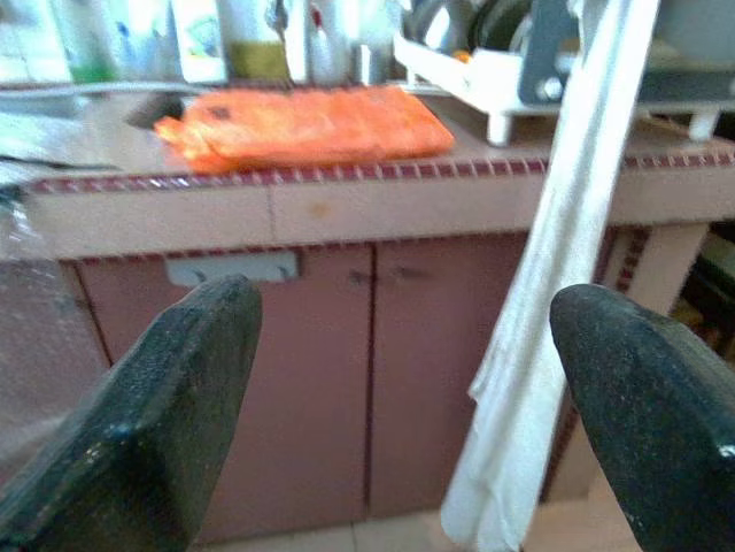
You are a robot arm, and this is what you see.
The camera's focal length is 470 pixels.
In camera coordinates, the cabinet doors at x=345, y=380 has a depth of 0.665 metres.
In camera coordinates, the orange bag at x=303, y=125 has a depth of 0.437 metres.
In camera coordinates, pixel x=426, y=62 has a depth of 0.650 metres.
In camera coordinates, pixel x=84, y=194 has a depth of 0.412 metres.
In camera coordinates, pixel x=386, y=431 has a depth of 0.749 metres.
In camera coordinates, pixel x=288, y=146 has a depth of 0.432 metres.
